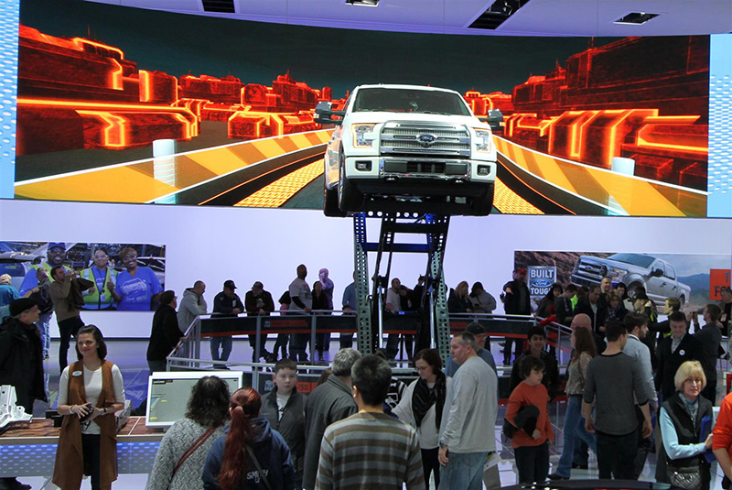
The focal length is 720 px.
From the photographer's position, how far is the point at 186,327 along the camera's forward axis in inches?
447

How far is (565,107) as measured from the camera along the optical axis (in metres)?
17.1

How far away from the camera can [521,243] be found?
55.7 feet

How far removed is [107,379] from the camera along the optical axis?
5344 mm

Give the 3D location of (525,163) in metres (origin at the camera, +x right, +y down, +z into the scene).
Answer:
(3.79, -1.93, 17.16)

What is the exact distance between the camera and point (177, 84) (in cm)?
1612

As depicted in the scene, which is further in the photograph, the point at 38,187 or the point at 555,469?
the point at 38,187

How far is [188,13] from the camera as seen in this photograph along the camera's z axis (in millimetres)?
17094

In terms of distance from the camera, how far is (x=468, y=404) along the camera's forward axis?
5082mm

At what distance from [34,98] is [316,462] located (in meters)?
13.1

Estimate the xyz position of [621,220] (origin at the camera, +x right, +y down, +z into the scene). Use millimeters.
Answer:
(6032, -583, 17031)

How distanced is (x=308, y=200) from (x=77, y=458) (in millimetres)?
11691

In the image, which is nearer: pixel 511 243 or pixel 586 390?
pixel 586 390

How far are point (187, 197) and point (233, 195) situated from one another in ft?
3.34

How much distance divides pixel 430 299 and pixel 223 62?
9.42 metres

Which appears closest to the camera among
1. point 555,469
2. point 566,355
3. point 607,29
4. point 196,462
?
point 196,462

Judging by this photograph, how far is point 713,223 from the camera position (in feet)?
55.9

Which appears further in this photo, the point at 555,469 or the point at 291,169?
the point at 291,169

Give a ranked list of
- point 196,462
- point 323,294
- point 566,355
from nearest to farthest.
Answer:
point 196,462 < point 566,355 < point 323,294

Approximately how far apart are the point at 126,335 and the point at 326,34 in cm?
818

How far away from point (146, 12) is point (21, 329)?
35.8 ft

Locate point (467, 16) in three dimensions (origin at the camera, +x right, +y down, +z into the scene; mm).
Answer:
(2485, -5600, 17750)

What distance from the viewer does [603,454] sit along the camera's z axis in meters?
5.96
